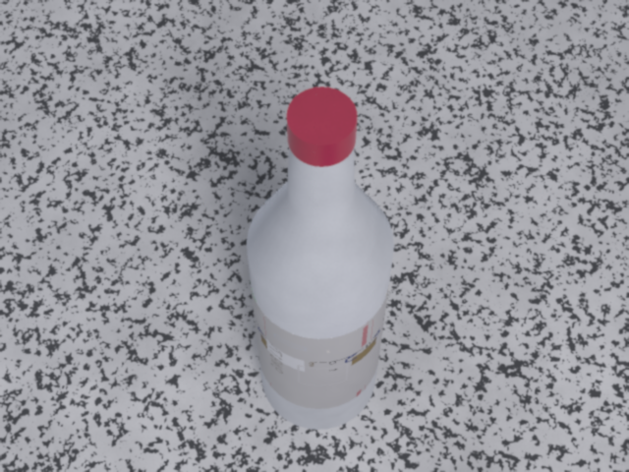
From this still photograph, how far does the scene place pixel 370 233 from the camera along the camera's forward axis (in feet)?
1.749

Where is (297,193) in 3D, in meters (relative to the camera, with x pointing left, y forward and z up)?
(0.008, 0.497, 0.019)

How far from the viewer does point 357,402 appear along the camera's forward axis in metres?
0.688

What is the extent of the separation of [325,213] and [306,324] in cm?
8.0

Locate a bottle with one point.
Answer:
[319, 271]

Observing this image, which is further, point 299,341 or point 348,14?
point 348,14

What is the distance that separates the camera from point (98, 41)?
2.815 feet

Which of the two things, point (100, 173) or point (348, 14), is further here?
point (348, 14)

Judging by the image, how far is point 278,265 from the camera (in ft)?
1.758

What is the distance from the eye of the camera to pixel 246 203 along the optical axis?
31.04 inches

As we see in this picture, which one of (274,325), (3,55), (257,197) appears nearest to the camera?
(274,325)

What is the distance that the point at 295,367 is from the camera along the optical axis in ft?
2.028

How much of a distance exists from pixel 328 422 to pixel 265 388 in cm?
4.6

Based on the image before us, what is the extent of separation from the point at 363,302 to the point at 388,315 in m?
0.197

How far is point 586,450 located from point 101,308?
1.103 feet

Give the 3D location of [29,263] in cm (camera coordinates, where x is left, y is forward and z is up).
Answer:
(20.0, 76.5, -1.9)

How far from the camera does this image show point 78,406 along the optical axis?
28.15 inches

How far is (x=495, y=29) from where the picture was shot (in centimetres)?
86.4
